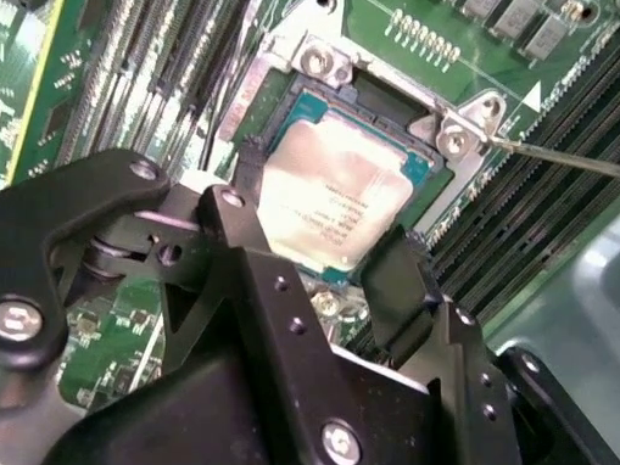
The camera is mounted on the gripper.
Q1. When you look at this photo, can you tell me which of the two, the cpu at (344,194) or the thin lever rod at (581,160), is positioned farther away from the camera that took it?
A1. The cpu.

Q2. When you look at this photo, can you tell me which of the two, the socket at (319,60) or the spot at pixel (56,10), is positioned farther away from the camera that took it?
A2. The socket at (319,60).

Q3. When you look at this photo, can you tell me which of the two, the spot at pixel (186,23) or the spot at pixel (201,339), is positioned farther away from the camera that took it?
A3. The spot at pixel (186,23).

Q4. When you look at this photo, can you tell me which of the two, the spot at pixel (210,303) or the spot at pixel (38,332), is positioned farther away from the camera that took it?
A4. The spot at pixel (210,303).

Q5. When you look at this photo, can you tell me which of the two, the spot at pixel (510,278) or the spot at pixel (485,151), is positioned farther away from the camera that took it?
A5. The spot at pixel (510,278).

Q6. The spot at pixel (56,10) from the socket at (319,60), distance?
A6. 0.064 m.

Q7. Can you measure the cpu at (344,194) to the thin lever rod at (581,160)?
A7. 0.062 m.

